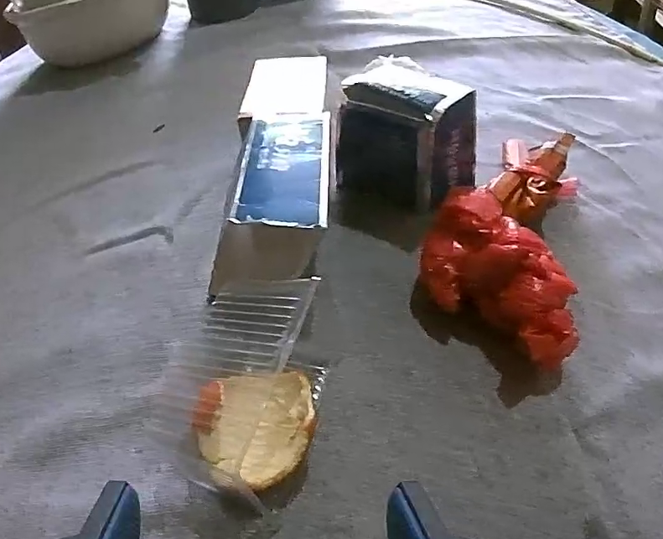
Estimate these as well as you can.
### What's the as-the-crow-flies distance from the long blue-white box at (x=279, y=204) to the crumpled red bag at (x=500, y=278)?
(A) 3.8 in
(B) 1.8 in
(A) 3.8 in

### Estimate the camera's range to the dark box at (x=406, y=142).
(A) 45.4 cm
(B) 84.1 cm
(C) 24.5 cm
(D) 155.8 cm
(C) 24.5 cm

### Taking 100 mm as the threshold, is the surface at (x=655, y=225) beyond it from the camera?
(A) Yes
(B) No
(A) Yes

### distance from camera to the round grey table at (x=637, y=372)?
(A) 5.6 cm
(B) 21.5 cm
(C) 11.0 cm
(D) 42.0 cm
(B) 21.5 cm

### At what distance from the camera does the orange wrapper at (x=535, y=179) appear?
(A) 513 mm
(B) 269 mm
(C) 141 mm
(B) 269 mm

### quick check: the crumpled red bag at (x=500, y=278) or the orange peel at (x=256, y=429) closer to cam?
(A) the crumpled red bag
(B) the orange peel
(B) the orange peel

